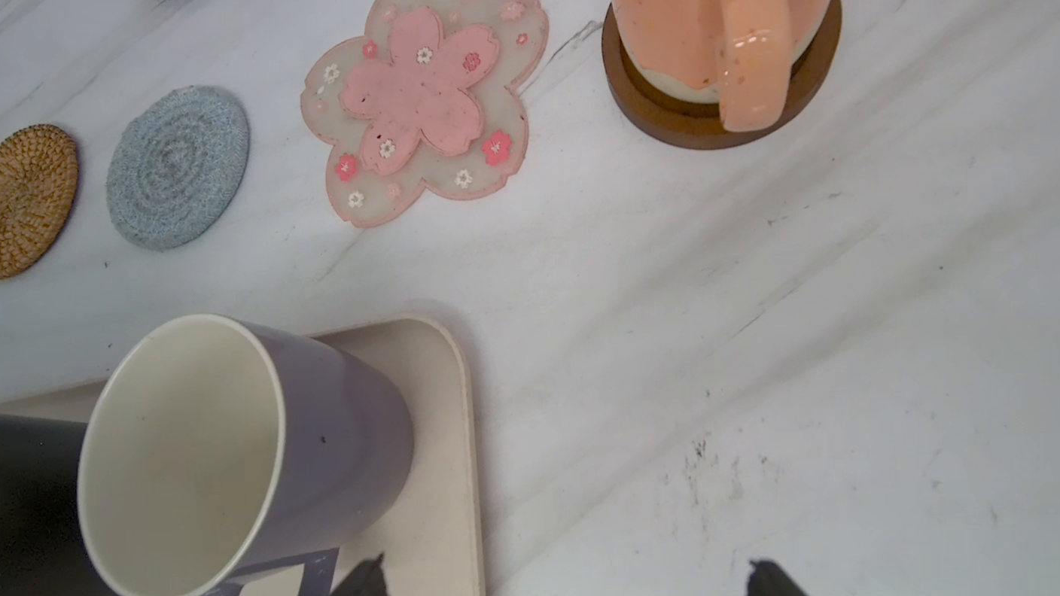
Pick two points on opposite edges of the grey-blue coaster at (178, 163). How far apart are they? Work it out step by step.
Physical size ~ 10.4 cm
Opposite edges: (137, 245), (216, 88)
Size in the image = sqrt((216 - 137)**2 + (245 - 88)**2) = 176 px
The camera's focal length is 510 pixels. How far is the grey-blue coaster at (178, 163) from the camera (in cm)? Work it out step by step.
Distance = focal length * physical size / size in the image = 510 * 10.4 / 176 = 30.1 cm
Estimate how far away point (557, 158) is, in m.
0.257
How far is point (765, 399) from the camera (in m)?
0.208
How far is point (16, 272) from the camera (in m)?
0.339
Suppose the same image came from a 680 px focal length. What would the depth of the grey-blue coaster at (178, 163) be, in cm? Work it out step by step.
Distance = focal length * physical size / size in the image = 680 * 10.4 / 176 = 40.2 cm
